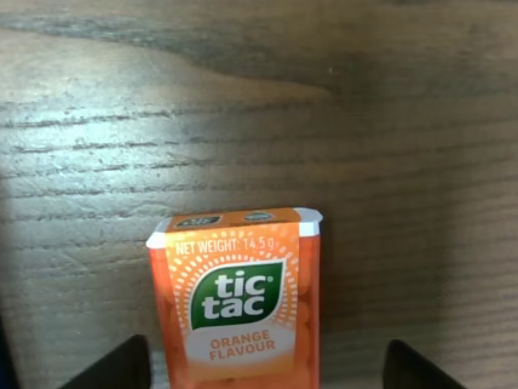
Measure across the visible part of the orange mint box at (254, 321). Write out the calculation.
Actual size ≈ 3.5 cm
Endpoints: (160, 321), (318, 321)
Size in the image = 318 − 160 = 158 px
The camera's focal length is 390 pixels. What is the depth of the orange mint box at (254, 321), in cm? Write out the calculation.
Distance = focal length × actual size / size in the image = 390 × 3.5 / 158 = 8.6 cm
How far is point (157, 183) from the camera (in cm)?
9.7
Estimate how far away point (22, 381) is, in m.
0.105
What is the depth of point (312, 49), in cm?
9.3
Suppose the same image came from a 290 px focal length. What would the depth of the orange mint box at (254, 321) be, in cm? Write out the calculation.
Distance = focal length × actual size / size in the image = 290 × 3.5 / 158 = 6.4 cm
